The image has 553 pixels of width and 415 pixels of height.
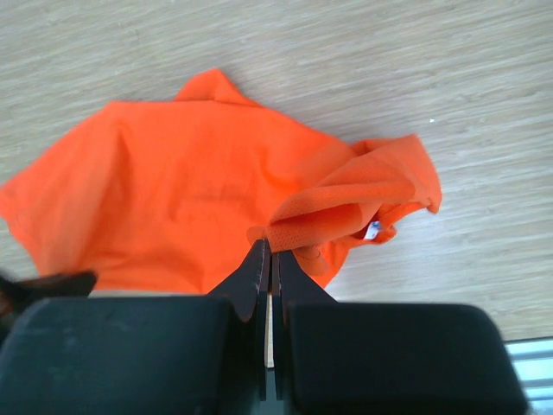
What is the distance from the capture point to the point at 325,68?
0.360m

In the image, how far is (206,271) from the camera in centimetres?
37.0

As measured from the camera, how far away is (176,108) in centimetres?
36.6

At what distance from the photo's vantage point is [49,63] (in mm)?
412

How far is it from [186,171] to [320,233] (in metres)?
0.255

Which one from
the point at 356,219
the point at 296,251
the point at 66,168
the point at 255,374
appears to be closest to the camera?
the point at 255,374

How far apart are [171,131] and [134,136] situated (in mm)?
45

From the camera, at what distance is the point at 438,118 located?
0.346 metres

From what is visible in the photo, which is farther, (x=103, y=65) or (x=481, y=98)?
(x=103, y=65)

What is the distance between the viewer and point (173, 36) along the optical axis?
0.385 meters

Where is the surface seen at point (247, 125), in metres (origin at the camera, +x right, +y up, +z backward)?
(-0.032, 0.086, -0.357)

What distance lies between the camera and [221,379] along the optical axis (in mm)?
41

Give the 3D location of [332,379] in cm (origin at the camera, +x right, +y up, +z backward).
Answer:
(0.5, -1.5, -3.0)

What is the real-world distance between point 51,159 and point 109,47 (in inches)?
5.89

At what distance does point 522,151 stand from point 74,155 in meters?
0.481

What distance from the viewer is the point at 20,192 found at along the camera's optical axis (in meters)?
0.401

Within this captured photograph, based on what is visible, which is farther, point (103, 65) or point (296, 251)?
point (103, 65)
